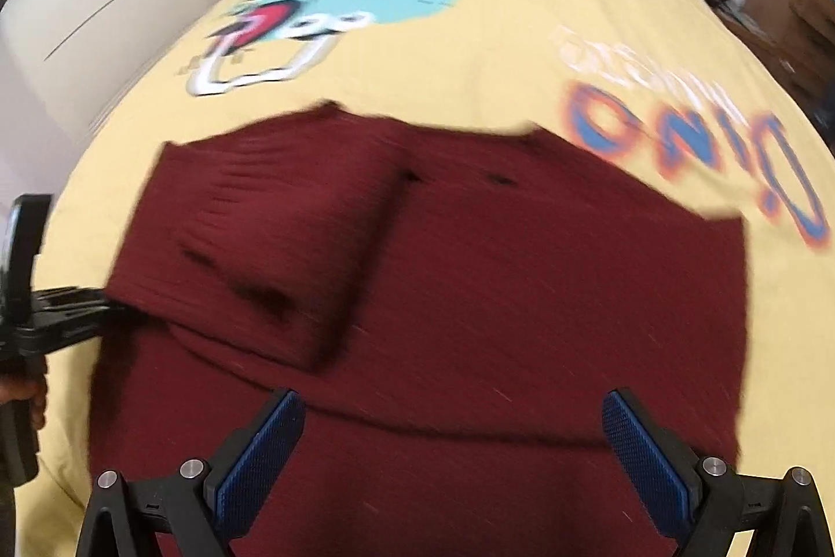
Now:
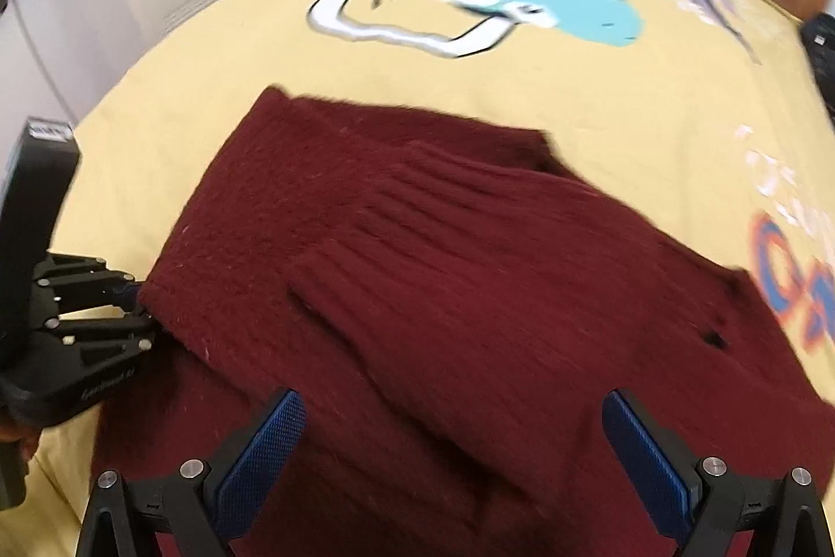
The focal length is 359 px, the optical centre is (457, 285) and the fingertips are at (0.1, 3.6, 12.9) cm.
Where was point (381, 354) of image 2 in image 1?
[226, 257]
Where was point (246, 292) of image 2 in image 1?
[158, 260]
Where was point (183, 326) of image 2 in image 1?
[126, 293]
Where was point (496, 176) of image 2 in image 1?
[289, 137]
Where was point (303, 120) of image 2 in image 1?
[184, 155]
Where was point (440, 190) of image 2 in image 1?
[252, 157]
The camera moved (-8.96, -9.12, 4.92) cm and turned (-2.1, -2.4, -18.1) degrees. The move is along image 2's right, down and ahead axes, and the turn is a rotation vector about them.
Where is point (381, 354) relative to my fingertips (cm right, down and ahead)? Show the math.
Match in image 1: (226, 257)
Lens distortion: too large to triangulate
Depth: about 12.6 cm
Right of the camera = (x - centre x) * depth / focal length = (381 - 457) * 12.6 / 359 = -2.7 cm
Down from the camera = (y - centre y) * depth / focal length = (354 - 285) * 12.6 / 359 = 2.4 cm
Offset = (right, down, depth) - fingertips = (-2.7, 2.4, 12.6) - (0.1, 3.6, 12.9) = (-2.8, -1.2, -0.3) cm
Between the fingers? maybe
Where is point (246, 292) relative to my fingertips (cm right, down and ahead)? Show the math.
Match in image 1: (158, 260)
Lens distortion: too large to triangulate
Depth: about 13.2 cm
Right of the camera: about -8.9 cm
Down from the camera: about 0.3 cm
Offset = (right, down, depth) - fingertips = (-8.9, 0.3, 13.2) - (0.1, 3.6, 12.9) = (-9.0, -3.3, 0.3) cm
Between the fingers? no
